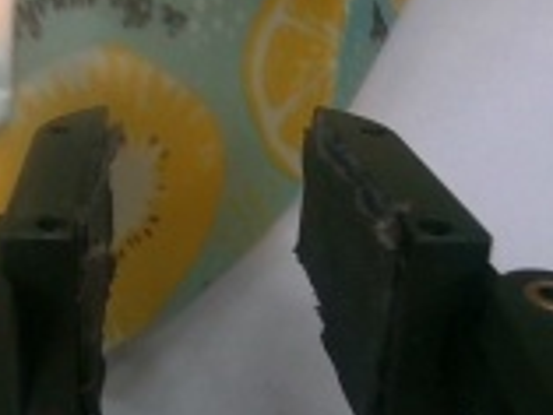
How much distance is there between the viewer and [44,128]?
109mm

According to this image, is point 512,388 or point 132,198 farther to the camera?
point 132,198

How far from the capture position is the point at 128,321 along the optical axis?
130 mm

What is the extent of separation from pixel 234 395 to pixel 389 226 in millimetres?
71

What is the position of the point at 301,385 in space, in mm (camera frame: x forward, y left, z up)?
(145, -4, -32)

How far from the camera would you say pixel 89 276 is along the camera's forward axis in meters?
0.08

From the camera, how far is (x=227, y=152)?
0.13m

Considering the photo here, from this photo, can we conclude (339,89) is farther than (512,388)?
Yes

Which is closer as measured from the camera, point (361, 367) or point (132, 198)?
point (361, 367)

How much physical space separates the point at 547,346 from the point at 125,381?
86 mm

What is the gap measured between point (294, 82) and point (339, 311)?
0.189 feet

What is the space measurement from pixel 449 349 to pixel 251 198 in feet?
0.21

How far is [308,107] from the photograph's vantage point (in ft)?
0.47

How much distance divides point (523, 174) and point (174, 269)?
0.277 feet

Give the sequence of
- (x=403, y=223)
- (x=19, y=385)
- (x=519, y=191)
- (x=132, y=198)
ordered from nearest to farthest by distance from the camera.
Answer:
(x=19, y=385) → (x=403, y=223) → (x=132, y=198) → (x=519, y=191)

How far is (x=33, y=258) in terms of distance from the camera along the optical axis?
2.78 inches

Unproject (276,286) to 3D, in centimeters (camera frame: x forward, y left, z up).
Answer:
(15.2, 0.1, -1.5)

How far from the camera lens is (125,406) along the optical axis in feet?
0.45

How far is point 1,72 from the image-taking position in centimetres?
10.5

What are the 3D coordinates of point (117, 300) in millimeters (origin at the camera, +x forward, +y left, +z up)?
(127, 27, -16)

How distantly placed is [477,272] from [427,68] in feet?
0.37

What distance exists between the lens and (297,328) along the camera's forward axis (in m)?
0.15

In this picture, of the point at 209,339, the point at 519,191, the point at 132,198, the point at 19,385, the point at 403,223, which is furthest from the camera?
the point at 519,191
